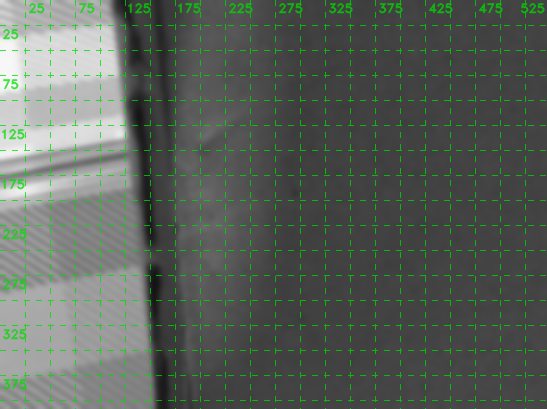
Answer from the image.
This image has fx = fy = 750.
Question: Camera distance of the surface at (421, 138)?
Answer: 15 centimetres.

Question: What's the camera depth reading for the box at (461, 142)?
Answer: 15 centimetres.

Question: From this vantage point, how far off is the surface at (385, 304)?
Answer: 16 centimetres.

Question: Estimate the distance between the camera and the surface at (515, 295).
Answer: 18 centimetres.

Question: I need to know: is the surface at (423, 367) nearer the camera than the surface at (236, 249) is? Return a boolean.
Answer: False

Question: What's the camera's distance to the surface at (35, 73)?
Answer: 59 centimetres.

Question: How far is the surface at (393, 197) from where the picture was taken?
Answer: 15 centimetres.

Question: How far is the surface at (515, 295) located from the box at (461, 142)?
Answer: 5 centimetres.

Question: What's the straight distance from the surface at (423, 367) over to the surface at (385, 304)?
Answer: 2 centimetres.

